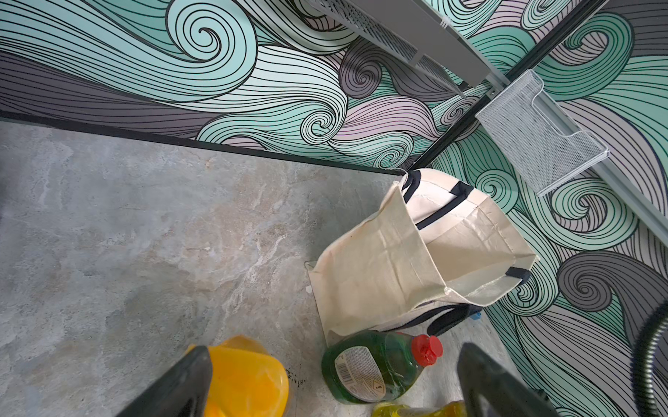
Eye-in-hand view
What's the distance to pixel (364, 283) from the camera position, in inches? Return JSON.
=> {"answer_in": 14}
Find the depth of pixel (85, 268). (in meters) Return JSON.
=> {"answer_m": 0.31}
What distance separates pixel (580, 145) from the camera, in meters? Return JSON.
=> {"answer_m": 0.59}
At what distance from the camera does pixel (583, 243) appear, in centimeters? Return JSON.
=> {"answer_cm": 63}
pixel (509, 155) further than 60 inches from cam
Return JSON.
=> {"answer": false}
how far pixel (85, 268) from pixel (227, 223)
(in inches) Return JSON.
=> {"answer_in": 7}
